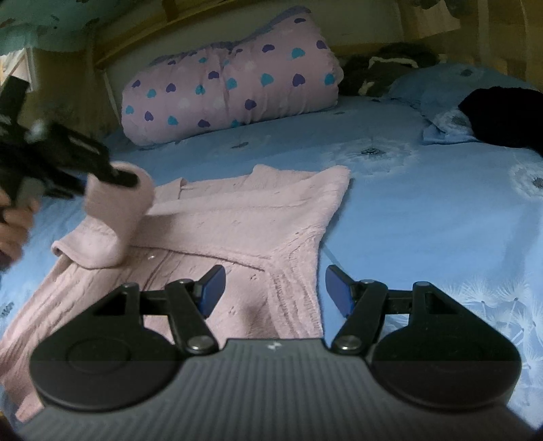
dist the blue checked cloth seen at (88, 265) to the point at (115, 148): Not in the image
distance from the blue bedsheet seen at (424, 210) to the point at (391, 42): 1339 millimetres
the point at (169, 234) distance from lens: 315 millimetres
